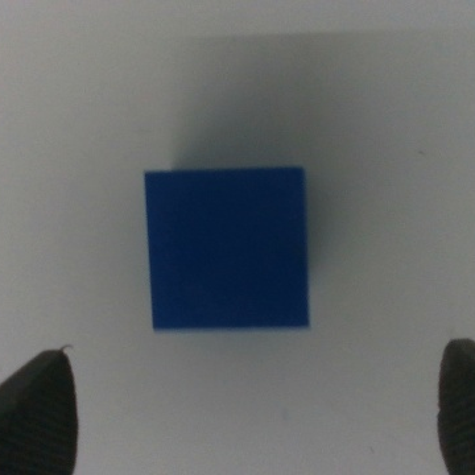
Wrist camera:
Can you estimate how wide the blue cube actually is? -> 51 mm
